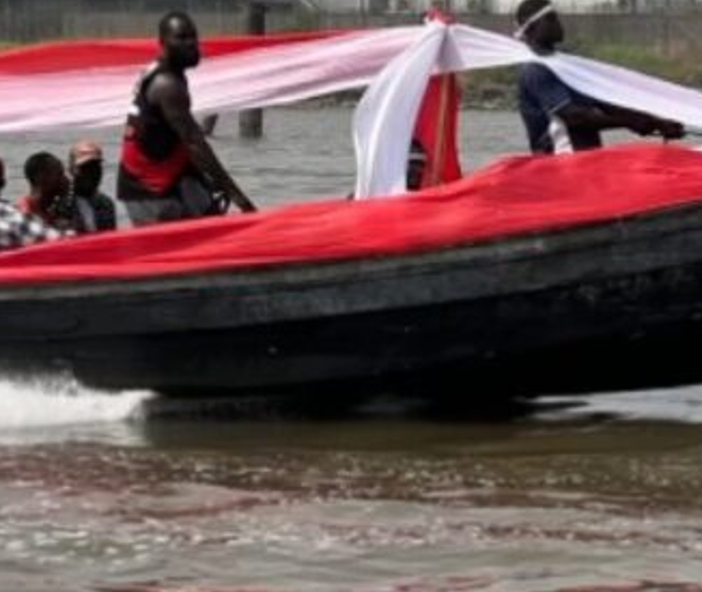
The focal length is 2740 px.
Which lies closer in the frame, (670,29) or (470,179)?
(470,179)

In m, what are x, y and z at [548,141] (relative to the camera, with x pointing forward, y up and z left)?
(12.12, 0.69, -0.87)

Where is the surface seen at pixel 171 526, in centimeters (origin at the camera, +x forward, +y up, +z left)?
(971, -81, 63)

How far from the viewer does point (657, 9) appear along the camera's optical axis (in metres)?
74.7

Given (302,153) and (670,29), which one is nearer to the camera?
(302,153)

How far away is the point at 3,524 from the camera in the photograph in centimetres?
963

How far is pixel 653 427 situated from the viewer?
12.9 meters

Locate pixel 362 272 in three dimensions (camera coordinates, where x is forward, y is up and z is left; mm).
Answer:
(11719, 101, -51)

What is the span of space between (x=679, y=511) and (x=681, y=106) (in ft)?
7.72

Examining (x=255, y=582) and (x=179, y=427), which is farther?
(x=179, y=427)

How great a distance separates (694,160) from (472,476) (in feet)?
5.88

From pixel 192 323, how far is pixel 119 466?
97 centimetres

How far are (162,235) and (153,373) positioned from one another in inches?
26.1

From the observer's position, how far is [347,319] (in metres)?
11.9

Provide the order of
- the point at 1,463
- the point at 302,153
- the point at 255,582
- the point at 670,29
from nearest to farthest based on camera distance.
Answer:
the point at 255,582, the point at 1,463, the point at 302,153, the point at 670,29

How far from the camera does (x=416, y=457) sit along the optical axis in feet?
37.9

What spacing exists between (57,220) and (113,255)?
1.10m

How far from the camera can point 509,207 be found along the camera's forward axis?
11.7 meters

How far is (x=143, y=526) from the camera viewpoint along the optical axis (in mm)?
9697

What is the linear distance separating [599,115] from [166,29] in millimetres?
1947

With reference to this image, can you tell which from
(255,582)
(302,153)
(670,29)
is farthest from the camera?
(670,29)

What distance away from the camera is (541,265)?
38.4ft

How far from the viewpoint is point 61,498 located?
33.7 feet
